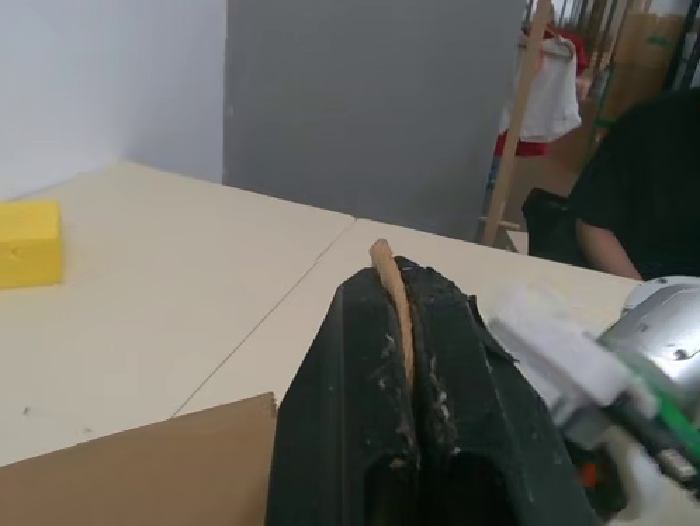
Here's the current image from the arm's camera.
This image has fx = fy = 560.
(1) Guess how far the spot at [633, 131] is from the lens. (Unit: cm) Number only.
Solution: 98.5
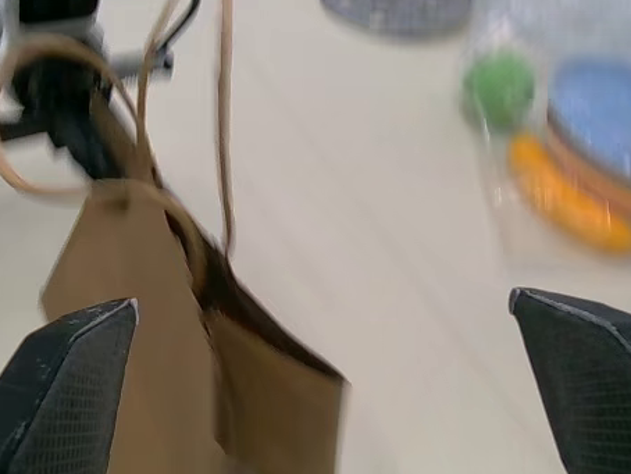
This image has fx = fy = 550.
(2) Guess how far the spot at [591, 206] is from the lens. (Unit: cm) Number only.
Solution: 51.0
